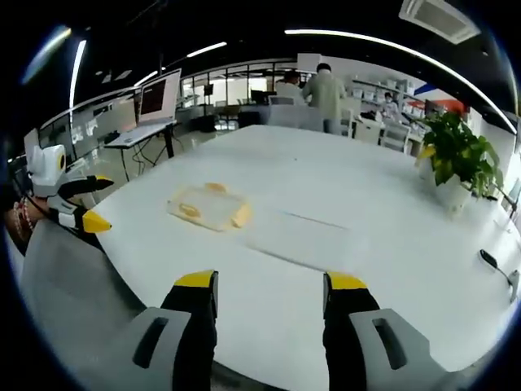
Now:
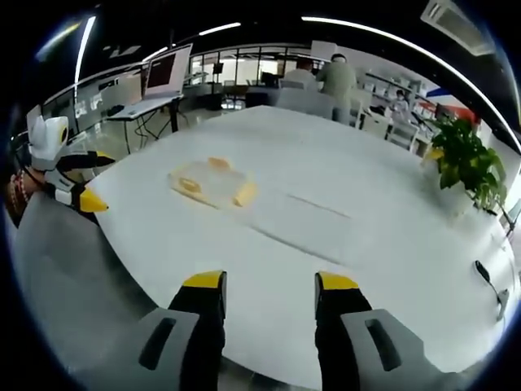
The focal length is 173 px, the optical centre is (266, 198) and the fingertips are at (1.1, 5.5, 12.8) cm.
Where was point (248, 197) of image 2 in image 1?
[246, 218]
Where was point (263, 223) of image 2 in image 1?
[262, 242]
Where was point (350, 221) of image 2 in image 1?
[347, 232]
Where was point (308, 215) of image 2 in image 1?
[305, 230]
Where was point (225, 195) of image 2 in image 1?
[223, 218]
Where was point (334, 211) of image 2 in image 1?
[332, 224]
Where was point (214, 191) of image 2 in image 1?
[213, 214]
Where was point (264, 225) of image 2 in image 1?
[263, 244]
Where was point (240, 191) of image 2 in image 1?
[238, 213]
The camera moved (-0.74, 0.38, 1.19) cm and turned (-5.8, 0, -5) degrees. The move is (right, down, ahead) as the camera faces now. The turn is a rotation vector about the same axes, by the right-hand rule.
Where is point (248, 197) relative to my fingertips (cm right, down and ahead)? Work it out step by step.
In image 1: (246, 218)
Lens distortion: small
With the camera's turn undone = (246, 218) rotated by (5.8, 0, 5) degrees = (245, 199)
Shift in x = 245 - 248 = -3 px, too small to triangulate
Depth ≈ 33.0 cm
Right of the camera = (x - centre x) * depth / focal length = (248 - 266) * 33.0 / 173 = -3.4 cm
Down from the camera = (y - centre y) * depth / focal length = (197 - 198) * 33.0 / 173 = -0.2 cm
From the fingertips = (right, down, depth) - fingertips = (-3.4, -0.2, 33.0) - (1.1, 5.5, 12.8) = (-4.5, -5.7, 20.2) cm
If I closed now, would that point be between the fingertips? no
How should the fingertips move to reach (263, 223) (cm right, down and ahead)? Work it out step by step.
In image 1: (262, 242)
Lens distortion: small
With the camera's turn undone = (262, 242) rotated by (5.8, 0, 5) degrees = (259, 223)
Shift in x = 259 - 263 = -4 px, too small to triangulate
Depth ≈ 28.2 cm
Right of the camera = (x - centre x) * depth / focal length = (263 - 266) * 28.2 / 173 = -0.5 cm
Down from the camera = (y - centre y) * depth / focal length = (223 - 198) * 28.2 / 173 = 4.1 cm
From the fingertips = (right, down, depth) - fingertips = (-0.5, 4.1, 28.2) - (1.1, 5.5, 12.8) = (-1.6, -1.4, 15.4) cm
If I closed now, would that point be between the fingertips? no
